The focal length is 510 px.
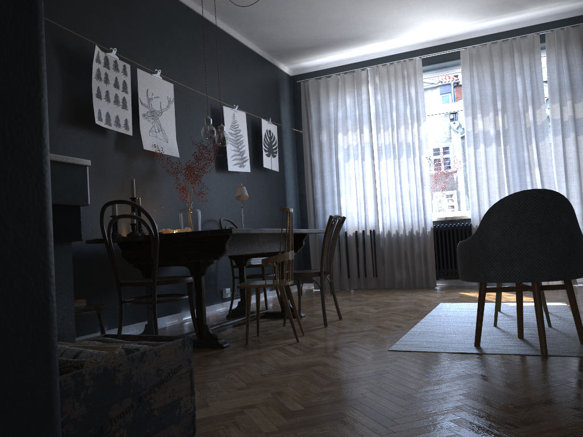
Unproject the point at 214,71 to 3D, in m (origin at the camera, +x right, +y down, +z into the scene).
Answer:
(-0.79, -1.51, 5.23)

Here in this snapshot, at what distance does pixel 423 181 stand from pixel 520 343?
3.53 metres

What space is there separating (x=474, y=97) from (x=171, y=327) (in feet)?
13.8

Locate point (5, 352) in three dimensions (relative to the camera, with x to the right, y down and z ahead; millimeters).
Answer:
(-567, 266, 1000)

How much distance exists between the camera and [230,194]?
17.5ft

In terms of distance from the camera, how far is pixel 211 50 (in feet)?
17.1

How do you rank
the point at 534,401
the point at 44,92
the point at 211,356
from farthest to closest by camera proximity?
the point at 211,356 → the point at 534,401 → the point at 44,92

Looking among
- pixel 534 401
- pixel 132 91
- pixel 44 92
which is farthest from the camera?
pixel 132 91

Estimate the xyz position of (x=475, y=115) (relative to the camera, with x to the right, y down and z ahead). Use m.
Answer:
(2.11, -1.18, 5.83)

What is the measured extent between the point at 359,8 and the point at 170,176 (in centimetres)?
264

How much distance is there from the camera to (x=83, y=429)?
1.25 metres

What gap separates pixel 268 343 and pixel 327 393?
1.19 meters

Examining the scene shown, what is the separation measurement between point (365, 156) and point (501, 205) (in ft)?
13.1

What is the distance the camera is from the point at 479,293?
2.73 m

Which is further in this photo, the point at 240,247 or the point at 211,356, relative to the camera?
the point at 240,247

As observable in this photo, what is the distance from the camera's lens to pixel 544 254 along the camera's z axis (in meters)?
2.47

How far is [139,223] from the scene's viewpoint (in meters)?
3.60

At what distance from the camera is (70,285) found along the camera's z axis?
72.4 inches

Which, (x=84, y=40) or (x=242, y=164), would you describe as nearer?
(x=84, y=40)

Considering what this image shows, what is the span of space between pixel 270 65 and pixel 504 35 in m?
2.81

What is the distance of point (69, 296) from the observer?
1.83 metres

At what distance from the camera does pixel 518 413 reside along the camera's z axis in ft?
5.54

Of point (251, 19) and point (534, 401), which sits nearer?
point (534, 401)
